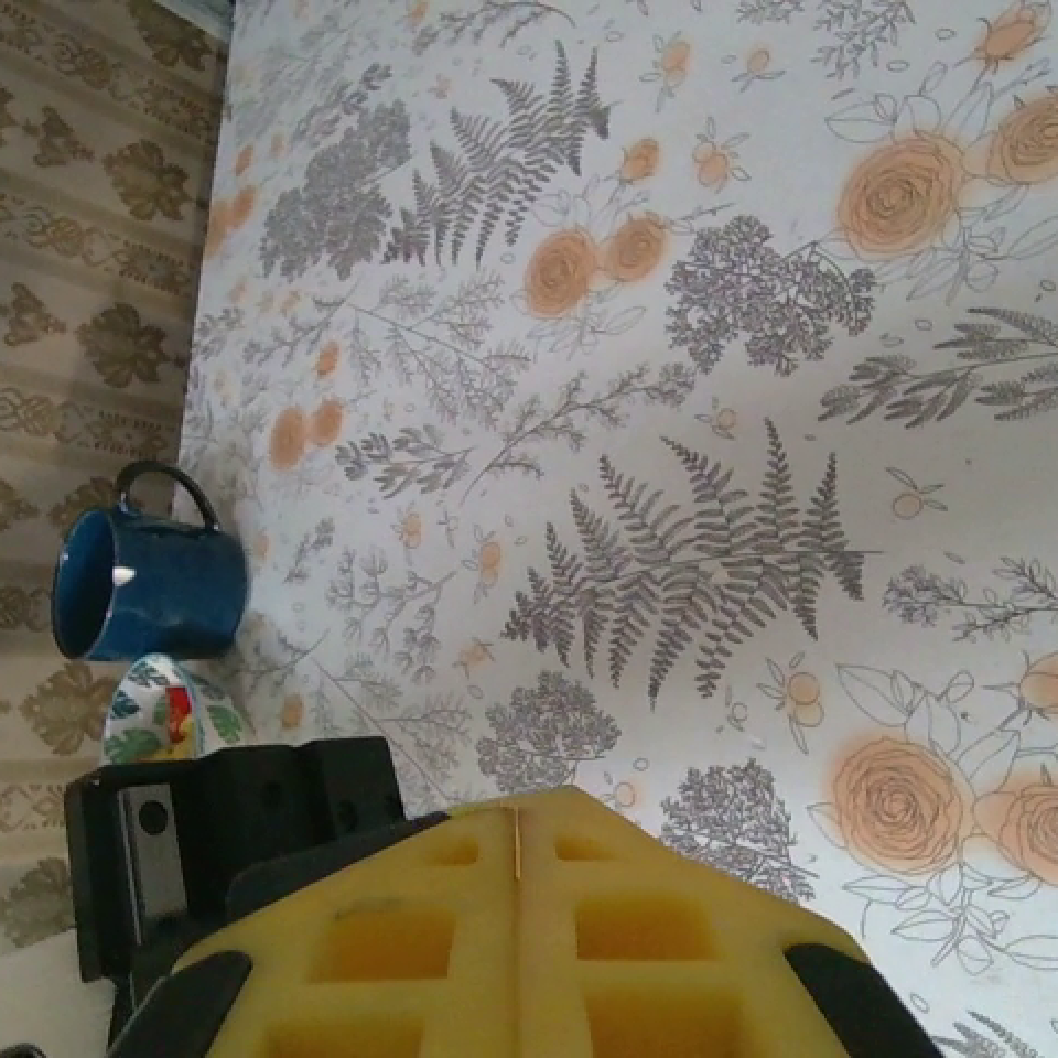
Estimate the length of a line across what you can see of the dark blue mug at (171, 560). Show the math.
Actual size ≈ 11.1 cm
Endpoints: (58, 560), (245, 560)
Size in the image = 245 − 58 = 187 px
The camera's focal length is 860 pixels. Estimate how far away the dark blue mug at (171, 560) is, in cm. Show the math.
Distance from the camera = focal length × actual size / size in the image = 860 × 11.1 / 187 = 51.0 cm
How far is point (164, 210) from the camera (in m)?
0.710
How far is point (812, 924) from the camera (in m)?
0.067
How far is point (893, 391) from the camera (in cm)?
27.4
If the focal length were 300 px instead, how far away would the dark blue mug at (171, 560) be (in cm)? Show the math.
Distance from the camera = focal length × actual size / size in the image = 300 × 11.1 / 187 = 17.8 cm
